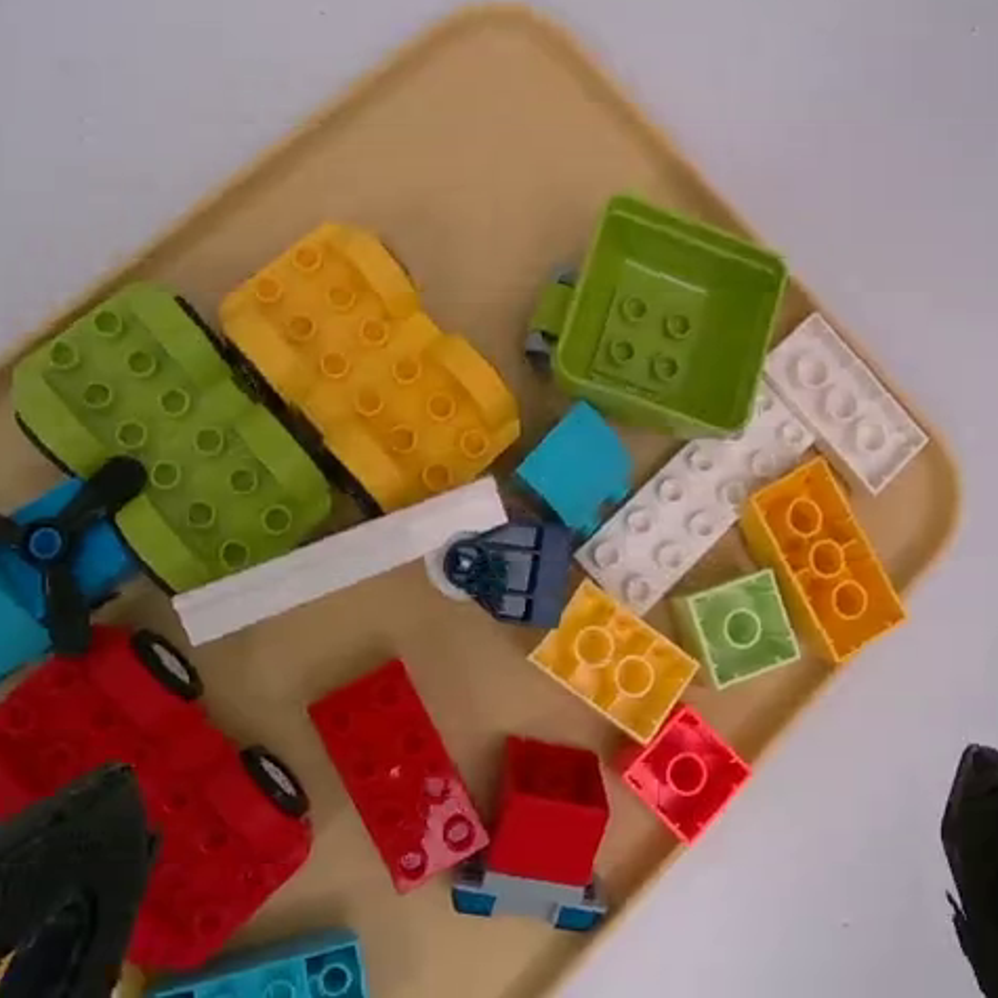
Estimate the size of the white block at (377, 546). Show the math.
Real span: about 9.5 cm
Edges: (184, 622), (499, 499)
Span in the image = sqrt((499 - 184)^2 + (622 - 499)^2) = 338 px
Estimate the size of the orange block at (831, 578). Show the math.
Real span: about 6.3 cm
Edges: (774, 483), (868, 639)
Span in the image = sqrt((868 - 774)^2 + (639 - 483)^2) = 182 px
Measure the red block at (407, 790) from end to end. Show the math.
Real span: about 6.4 cm
Edges: (353, 682), (446, 868)
Span in the image = sqrt((446 - 353)^2 + (868 - 682)^2) = 208 px
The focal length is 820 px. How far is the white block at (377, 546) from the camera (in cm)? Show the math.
Distance = focal length * real span / span in the image = 820 * 9.5 / 338 = 23.0 cm
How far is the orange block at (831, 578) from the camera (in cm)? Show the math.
Distance = focal length * real span / span in the image = 820 * 6.3 / 182 = 28.4 cm
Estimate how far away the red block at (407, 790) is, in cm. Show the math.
Distance = focal length * real span / span in the image = 820 * 6.4 / 208 = 25.2 cm
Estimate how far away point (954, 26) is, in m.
0.350
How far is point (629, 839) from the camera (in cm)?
27.7
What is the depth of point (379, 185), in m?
0.295
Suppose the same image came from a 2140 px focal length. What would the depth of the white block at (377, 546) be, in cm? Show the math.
Distance = focal length * real span / span in the image = 2140 * 9.5 / 338 = 60.1 cm
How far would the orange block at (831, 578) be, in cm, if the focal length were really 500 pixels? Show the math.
Distance = focal length * real span / span in the image = 500 * 6.3 / 182 = 17.3 cm
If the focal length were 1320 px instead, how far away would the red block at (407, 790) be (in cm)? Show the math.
Distance = focal length * real span / span in the image = 1320 * 6.4 / 208 = 40.6 cm
